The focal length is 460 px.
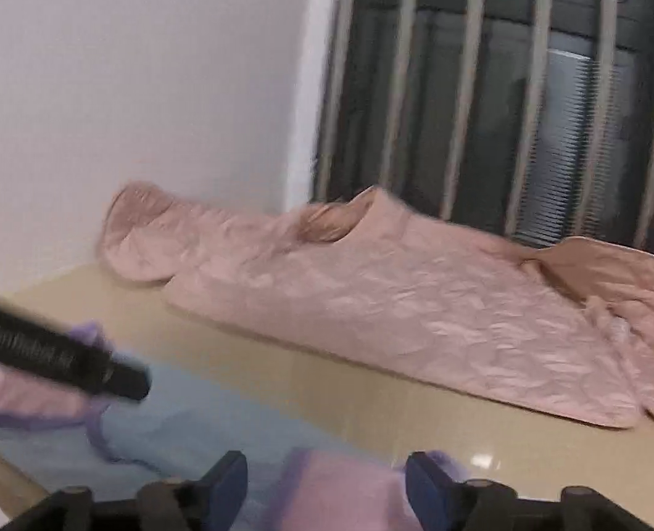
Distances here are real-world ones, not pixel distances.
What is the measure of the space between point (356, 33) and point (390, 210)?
43.8cm

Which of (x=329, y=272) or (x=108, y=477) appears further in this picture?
(x=329, y=272)

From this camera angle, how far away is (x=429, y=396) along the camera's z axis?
353 mm

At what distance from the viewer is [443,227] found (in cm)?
86.4

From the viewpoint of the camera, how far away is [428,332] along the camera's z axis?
46.2cm

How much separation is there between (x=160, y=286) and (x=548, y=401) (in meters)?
0.447

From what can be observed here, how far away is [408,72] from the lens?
0.889 m

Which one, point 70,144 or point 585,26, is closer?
point 70,144

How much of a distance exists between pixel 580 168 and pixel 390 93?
0.403 meters

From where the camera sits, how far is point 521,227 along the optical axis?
866 mm

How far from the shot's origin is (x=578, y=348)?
468mm

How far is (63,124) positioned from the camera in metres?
0.511

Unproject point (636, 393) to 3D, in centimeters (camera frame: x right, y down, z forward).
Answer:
(31.2, 11.3, 37.1)

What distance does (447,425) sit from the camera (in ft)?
1.038

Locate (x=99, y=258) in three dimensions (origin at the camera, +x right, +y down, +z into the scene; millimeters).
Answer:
(-329, -21, 611)

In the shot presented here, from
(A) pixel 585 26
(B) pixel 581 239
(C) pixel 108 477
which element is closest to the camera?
(C) pixel 108 477

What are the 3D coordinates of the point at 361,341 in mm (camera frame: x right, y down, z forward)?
(33, 71, 424)

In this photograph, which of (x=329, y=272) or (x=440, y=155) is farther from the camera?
(x=440, y=155)

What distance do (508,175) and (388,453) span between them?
2.386ft

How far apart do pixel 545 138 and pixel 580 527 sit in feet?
2.917

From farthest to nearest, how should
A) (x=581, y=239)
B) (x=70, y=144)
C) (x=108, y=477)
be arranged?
1. (x=581, y=239)
2. (x=70, y=144)
3. (x=108, y=477)

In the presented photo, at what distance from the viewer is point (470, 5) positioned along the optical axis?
78.7cm

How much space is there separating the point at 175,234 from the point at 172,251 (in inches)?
2.58
